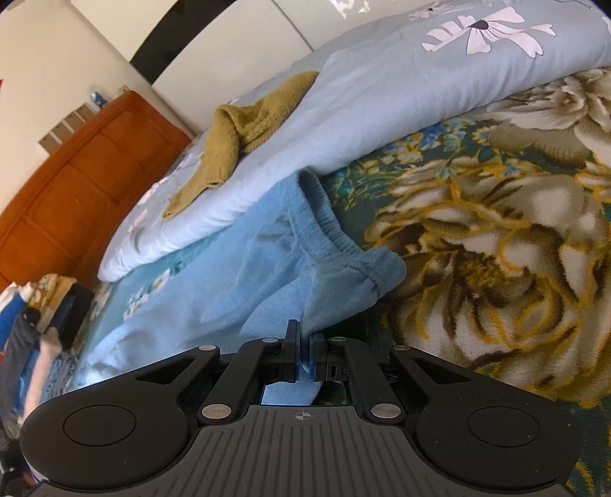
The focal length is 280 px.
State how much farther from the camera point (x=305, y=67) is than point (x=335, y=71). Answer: about 411 mm
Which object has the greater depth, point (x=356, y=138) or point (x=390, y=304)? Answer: point (x=356, y=138)
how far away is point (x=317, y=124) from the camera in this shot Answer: about 314 mm
